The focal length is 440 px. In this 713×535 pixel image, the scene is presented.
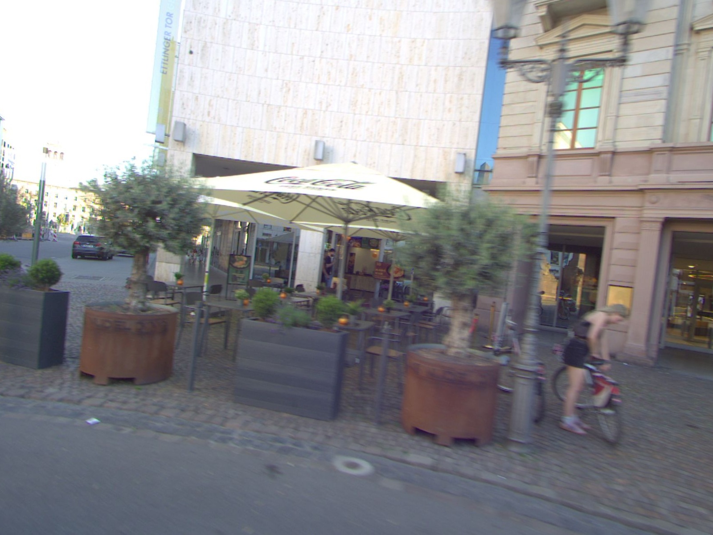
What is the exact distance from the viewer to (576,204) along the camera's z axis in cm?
1105

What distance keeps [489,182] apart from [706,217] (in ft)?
27.2

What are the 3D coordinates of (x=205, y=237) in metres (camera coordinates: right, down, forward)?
(-1.82, -0.35, 5.42)

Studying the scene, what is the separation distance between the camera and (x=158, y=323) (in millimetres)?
4930

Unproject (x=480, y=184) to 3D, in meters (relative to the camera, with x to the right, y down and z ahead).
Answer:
(1.16, -0.74, 4.06)

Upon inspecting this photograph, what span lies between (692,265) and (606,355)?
51.2ft

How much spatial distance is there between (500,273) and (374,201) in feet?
6.00

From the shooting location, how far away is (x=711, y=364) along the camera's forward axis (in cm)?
1135

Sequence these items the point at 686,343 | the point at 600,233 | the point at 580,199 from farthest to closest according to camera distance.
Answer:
the point at 686,343
the point at 600,233
the point at 580,199

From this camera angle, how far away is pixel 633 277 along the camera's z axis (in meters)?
10.2

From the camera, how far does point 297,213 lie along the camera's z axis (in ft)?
29.6

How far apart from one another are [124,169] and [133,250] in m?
0.83

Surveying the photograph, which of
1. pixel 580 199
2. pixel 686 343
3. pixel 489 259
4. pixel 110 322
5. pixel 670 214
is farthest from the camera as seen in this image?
pixel 686 343

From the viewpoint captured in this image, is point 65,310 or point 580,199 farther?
point 580,199

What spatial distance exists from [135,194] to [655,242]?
34.5 feet

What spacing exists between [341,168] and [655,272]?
7885mm

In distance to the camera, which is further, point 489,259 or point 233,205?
point 233,205

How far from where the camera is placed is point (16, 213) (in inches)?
251

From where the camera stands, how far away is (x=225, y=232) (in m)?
26.3

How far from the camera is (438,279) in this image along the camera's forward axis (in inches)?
167

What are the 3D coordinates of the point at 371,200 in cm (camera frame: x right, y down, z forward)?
(18, -75, 511)

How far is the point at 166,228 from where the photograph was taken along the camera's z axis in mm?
4914

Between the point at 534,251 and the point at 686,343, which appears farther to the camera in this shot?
the point at 686,343
